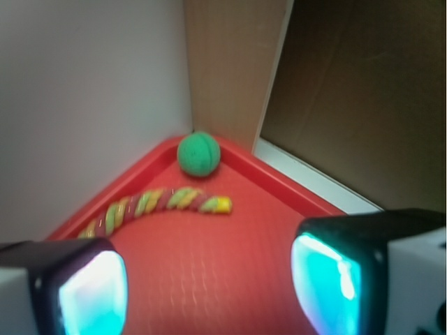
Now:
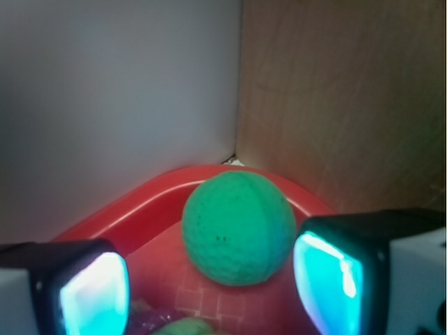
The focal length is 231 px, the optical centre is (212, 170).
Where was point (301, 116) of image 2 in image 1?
[217, 109]
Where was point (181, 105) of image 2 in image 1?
[168, 110]
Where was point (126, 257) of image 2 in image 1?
[153, 180]
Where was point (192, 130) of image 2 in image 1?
[174, 120]
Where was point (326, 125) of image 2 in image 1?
[226, 112]
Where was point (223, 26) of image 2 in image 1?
[182, 76]
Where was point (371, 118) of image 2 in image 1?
[236, 108]
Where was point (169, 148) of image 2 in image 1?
[164, 129]
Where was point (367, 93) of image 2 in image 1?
[233, 100]
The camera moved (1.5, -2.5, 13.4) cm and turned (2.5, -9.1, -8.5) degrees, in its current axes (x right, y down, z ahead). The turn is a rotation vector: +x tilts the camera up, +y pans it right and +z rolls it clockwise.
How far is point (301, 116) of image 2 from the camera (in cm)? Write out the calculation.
Same point in image 1: (217, 109)
Lens distortion: small
With the camera's turn undone = (217, 109) rotated by (-2.5, 9.1, 8.5) degrees = (262, 123)
Disparity in x = 262 − 301 = -39 px
Pixels from centre = 262 − 212 = 50 px
Depth = (focal length × move right − pixels from centre × move ahead) ÷ disparity = (231 × 1.5 − 50 × 13.4) ÷ (-39) = (346.5 − 670) ÷ (-39) = -323.5 ÷ (-39) = 8.3 cm
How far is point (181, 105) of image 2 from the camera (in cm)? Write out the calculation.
Same point in image 1: (168, 110)
Lens distortion: small
With the camera's turn undone = (168, 110) rotated by (-2.5, 9.1, 8.5) degrees = (214, 118)
Disparity in x = 214 − 181 = 33 px
Pixels from centre = 214 − 212 = 2 px
Depth = (focal length × move right − pixels from centre × move ahead) ÷ disparity = (231 × 1.5 − 2 × 13.4) ÷ 33 = (346.5 − 26.8) ÷ 33 = 319.7 ÷ 33 = 9.7 cm
